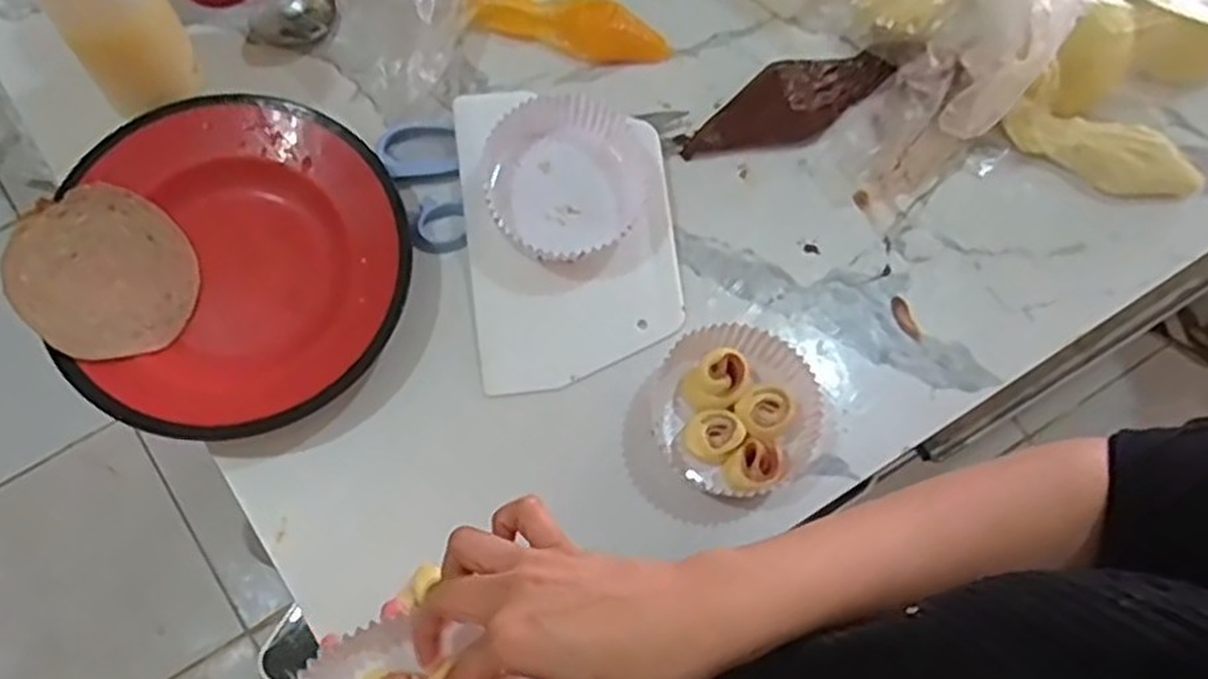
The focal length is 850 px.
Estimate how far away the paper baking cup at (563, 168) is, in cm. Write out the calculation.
Edge pixels: (478, 178), (648, 178)
True size: about 10.3 cm
Size in the image = 648 - 478 = 170 px
Distance = focal length * true size / size in the image = 850 * 10.3 / 170 = 51.5 cm
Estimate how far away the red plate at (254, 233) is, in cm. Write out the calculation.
Edge pixels: (55, 194), (399, 194)
True size: about 20.4 cm
Size in the image = 399 - 55 = 344 px
Distance = focal length * true size / size in the image = 850 * 20.4 / 344 = 50.4 cm
